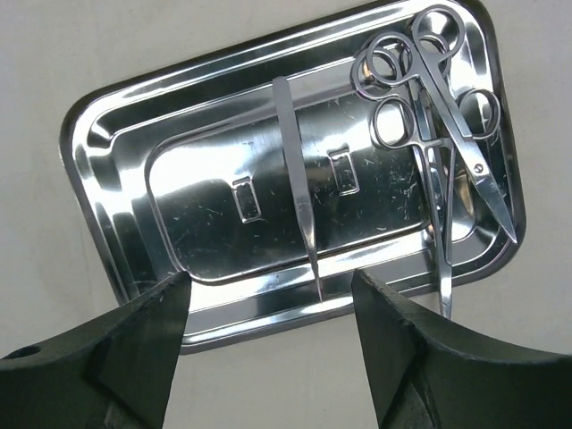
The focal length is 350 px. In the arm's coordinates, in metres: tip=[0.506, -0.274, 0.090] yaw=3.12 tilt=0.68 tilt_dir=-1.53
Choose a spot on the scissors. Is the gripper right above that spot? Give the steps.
Scissors: at (424, 63)
Going straight down, the gripper lands at: (281, 240)
Error right in the image ~ 0.076 m
Error up in the image ~ 0.102 m
Image right, in the arm's axes = (cos(yaw), sin(yaw)) = (cos(3.12), sin(3.12)) = (-1.000, 0.022)
Image up, in the arm's axes = (-sin(yaw), cos(yaw)) = (-0.022, -1.000)
Move = error right * image right + error up * image up = 0.076 * (-1.000, 0.022) + 0.102 * (-0.022, -1.000) = (-0.078, -0.100) m
Target = tip + move = (0.506, -0.274) + (-0.078, -0.100) = (0.428, -0.374) m
Distance to move = sqrt((-0.078)**2 + (-0.100)**2) = 0.127 m
Lined up (within 0.02 m)? 0.127 >= 0.02, so no
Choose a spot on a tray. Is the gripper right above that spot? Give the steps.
Tray: at (173, 156)
Going straight down, the gripper lands at: (281, 240)
Error right in the image ~ -0.064 m
Error up in the image ~ 0.050 m
Image right, in the arm's axes = (cos(yaw), sin(yaw)) = (cos(3.12), sin(3.12)) = (-1.000, 0.022)
Image up, in the arm's axes = (-sin(yaw), cos(yaw)) = (-0.022, -1.000)
Move = error right * image right + error up * image up = -0.064 * (-1.000, 0.022) + 0.050 * (-0.022, -1.000) = (0.063, -0.051) m
Target = tip + move = (0.506, -0.274) + (0.063, -0.051) = (0.569, -0.325) m
Distance to move = sqrt(0.063**2 + (-0.051)**2) = 0.081 m
Lined up (within 0.02 m)? 0.081 >= 0.02, so no
